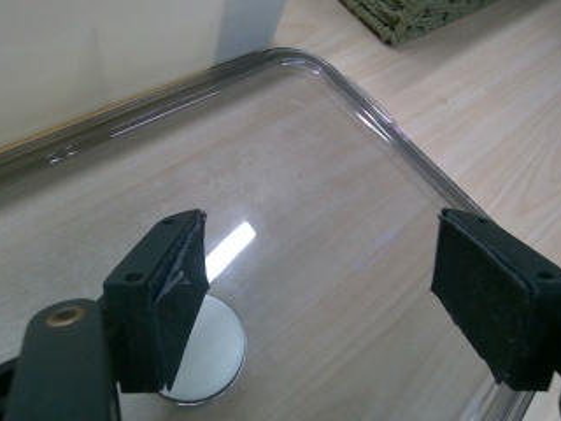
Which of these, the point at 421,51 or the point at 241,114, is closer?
the point at 241,114

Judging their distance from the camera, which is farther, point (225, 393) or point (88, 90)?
point (88, 90)

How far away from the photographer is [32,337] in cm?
6.4

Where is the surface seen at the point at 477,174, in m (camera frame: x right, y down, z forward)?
(0.113, -0.021, 0.216)

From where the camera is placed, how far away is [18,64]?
0.124 m

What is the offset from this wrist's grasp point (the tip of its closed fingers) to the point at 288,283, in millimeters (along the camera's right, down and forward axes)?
(-8, 22, 42)

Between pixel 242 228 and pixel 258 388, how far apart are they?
6.2 centimetres

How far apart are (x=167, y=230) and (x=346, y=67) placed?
0.586ft

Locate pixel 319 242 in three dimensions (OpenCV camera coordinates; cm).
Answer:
(1.7, 1.4, 16.7)

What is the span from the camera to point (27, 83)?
5.17 inches

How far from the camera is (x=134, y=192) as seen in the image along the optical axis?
0.515ft

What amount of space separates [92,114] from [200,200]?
0.198ft

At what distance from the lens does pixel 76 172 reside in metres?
0.154

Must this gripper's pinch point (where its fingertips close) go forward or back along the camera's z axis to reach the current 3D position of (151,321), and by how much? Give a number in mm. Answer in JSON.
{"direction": "back", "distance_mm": 42}

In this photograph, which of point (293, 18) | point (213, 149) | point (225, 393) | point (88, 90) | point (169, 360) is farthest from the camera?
point (293, 18)

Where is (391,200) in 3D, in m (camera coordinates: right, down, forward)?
(0.055, -0.005, 0.189)

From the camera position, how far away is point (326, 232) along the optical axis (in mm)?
171

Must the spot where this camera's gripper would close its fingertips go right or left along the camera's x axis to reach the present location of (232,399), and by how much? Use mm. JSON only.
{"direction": "left", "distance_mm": 27}

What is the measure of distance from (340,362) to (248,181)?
0.085 meters

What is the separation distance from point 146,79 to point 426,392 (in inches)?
6.93

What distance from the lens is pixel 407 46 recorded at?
257 mm

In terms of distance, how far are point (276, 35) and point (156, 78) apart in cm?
8.8

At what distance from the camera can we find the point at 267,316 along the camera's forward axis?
0.481ft

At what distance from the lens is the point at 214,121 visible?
0.603 feet

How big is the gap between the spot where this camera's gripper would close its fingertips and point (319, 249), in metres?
0.054

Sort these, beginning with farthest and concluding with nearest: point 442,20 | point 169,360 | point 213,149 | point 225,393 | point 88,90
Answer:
point 442,20, point 213,149, point 88,90, point 225,393, point 169,360

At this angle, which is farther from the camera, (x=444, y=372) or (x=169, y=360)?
(x=444, y=372)
